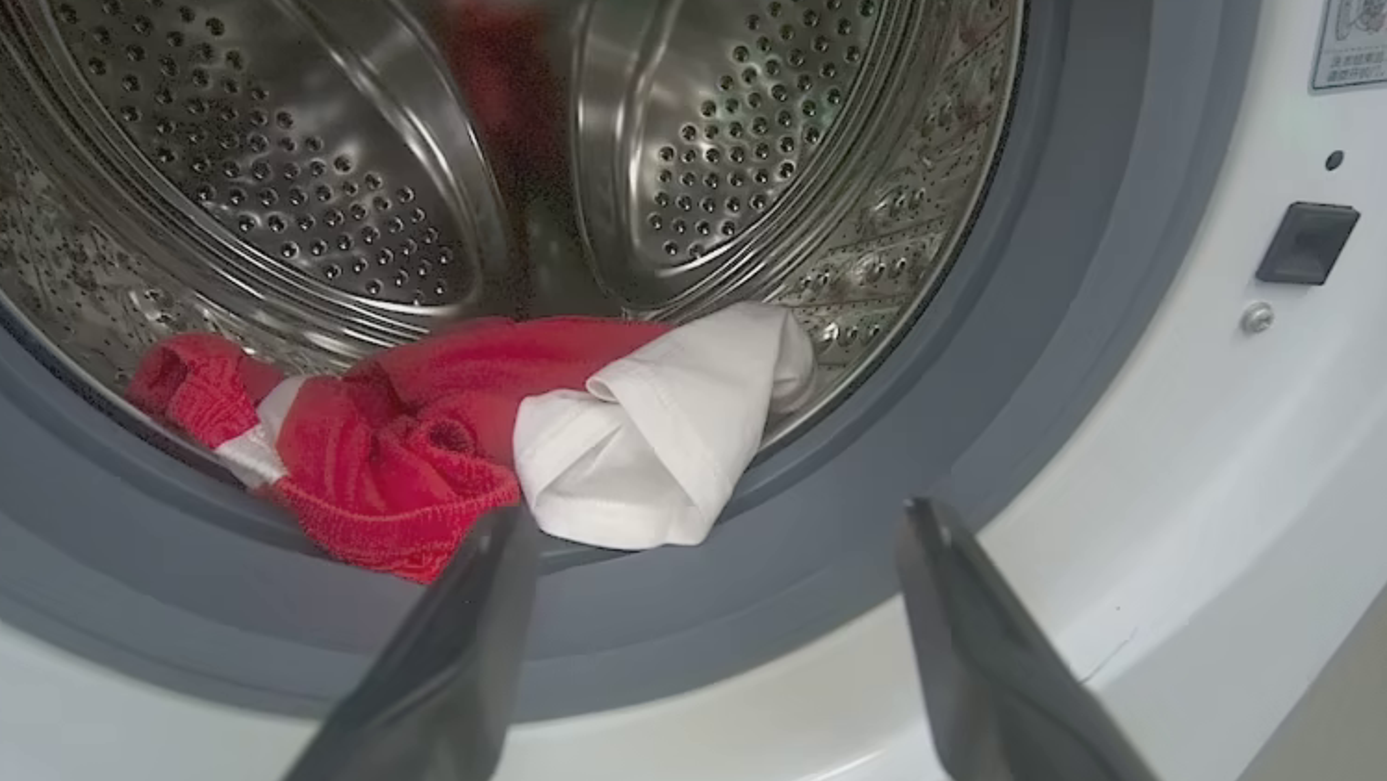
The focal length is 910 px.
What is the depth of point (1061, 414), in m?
0.26
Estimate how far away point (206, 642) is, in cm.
24.6
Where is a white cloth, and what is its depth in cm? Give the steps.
Location: (635, 446)
Opposite edges: (636, 352), (715, 520)
Span in pixels = sqrt((715 - 636)^2 + (520 - 352)^2) = 186 px
Physical span: about 6.5 cm
Distance = focal length * physical span / span in pixels = 910 * 6.5 / 186 = 31.8 cm
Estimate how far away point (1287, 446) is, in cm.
27.6
